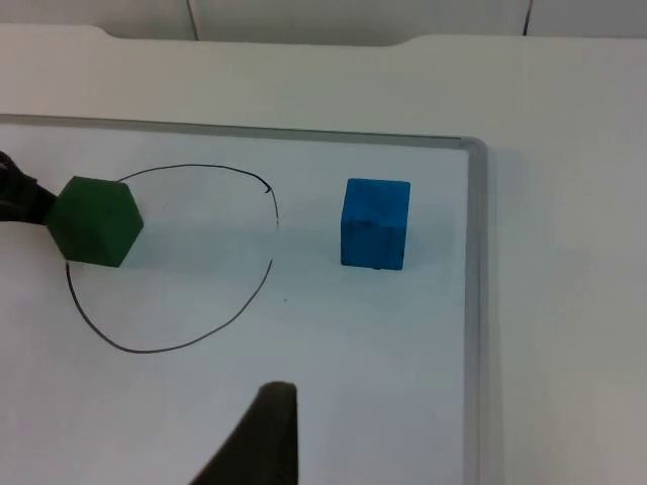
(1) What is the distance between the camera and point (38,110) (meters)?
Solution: 0.66 meters
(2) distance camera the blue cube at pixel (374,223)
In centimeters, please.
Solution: 44 centimeters
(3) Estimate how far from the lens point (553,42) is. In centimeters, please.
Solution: 68 centimeters
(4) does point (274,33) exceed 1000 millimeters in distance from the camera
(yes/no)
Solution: No
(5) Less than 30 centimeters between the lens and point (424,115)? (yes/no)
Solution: No
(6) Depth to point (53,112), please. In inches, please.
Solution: 26 inches
